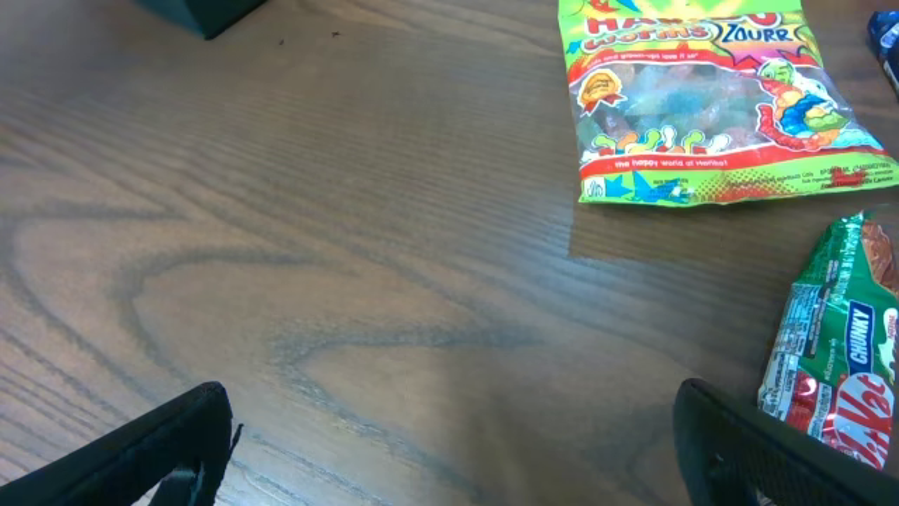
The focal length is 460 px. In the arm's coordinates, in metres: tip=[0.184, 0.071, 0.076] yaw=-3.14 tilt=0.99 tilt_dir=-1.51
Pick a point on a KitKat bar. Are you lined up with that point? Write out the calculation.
KitKat bar: pixel (825, 391)
Where the gripper would land if lowered straight down: (467, 469)
Error right in the image ≈ 0.125 m
Error up in the image ≈ 0.021 m
Image right, in the arm's axes = (cos(yaw), sin(yaw)) = (cos(-3.14), sin(-3.14)) = (-1.000, -0.002)
Image up, in the arm's axes = (-sin(yaw), cos(yaw)) = (0.002, -1.000)
Move = error right · image right + error up · image up = 0.125 · (-1.000, -0.002) + 0.021 · (0.002, -1.000) = (-0.125, -0.021) m
Goal = tip + move = (0.184, 0.071) + (-0.125, -0.021) = (0.059, 0.050) m
Length of the move = √((-0.125)² + (-0.021)²) = 0.127 m
Lined up (within 0.02 m)? 0.127 ≥ 0.02, so no
